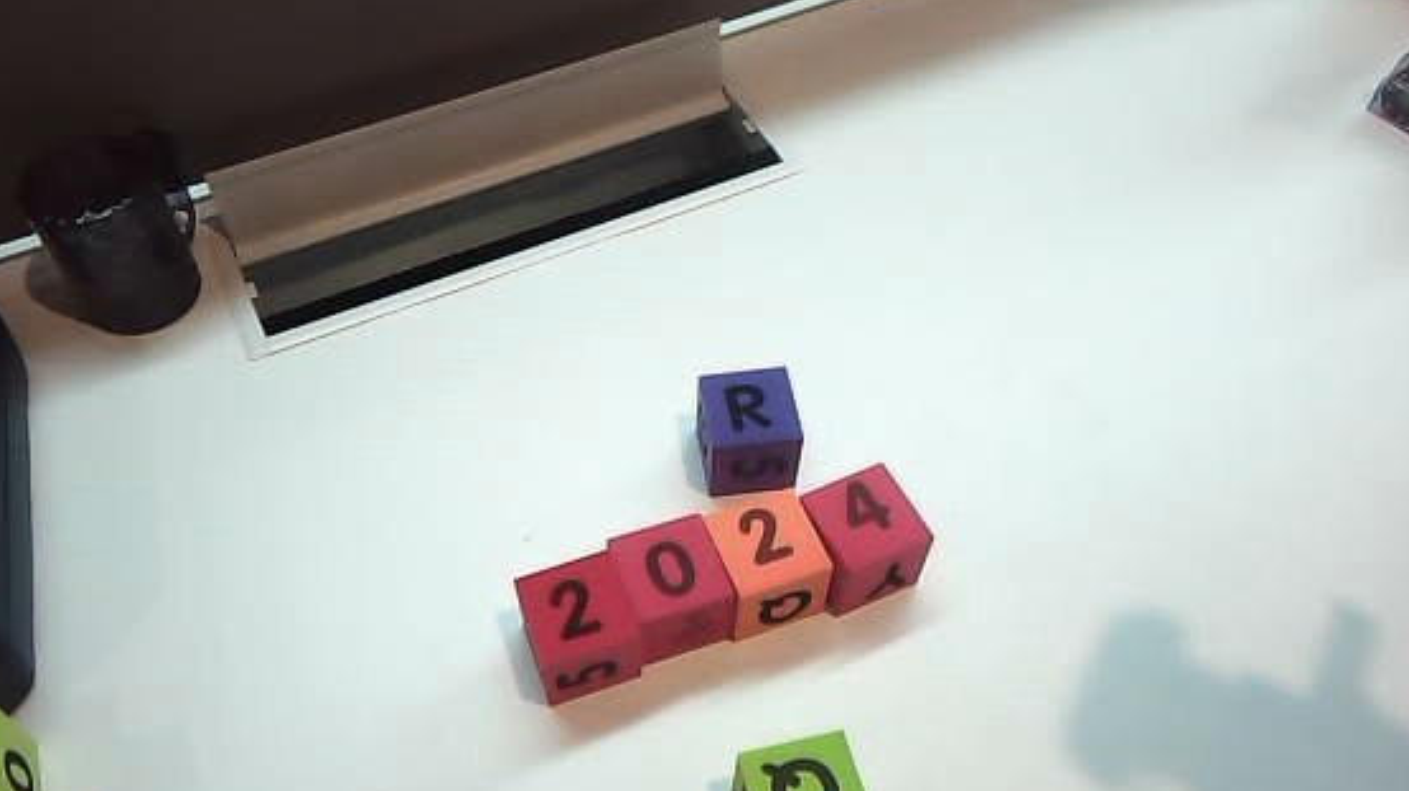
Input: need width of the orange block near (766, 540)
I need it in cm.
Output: 4.9 centimetres
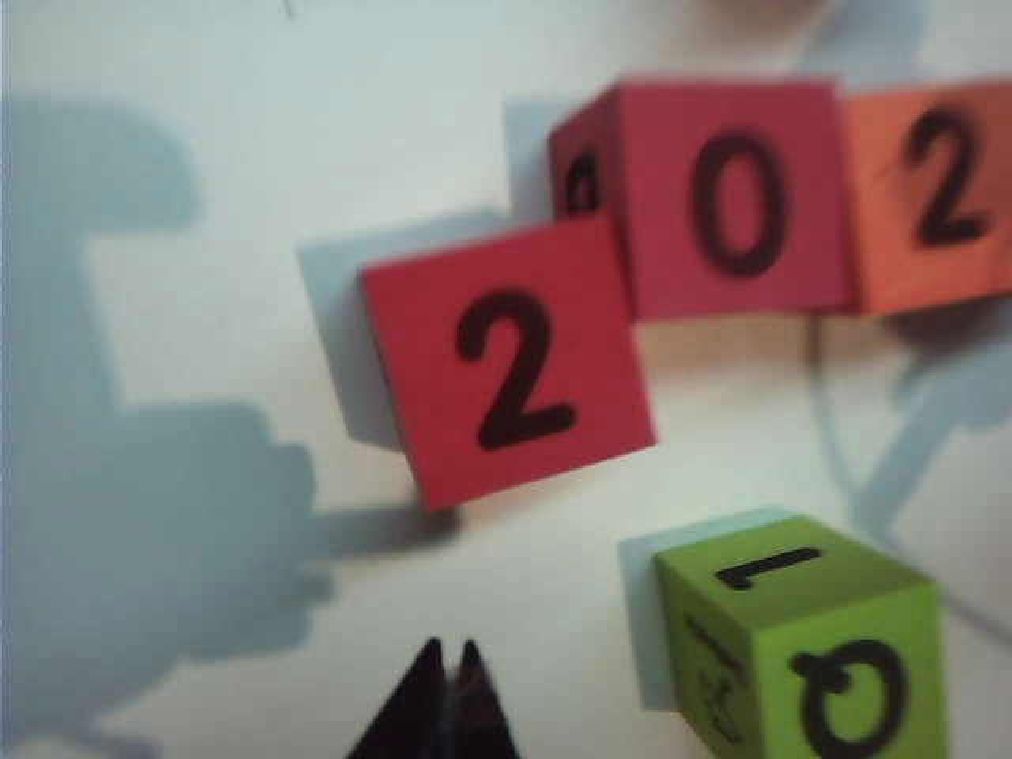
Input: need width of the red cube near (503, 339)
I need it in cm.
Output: 4.9 centimetres
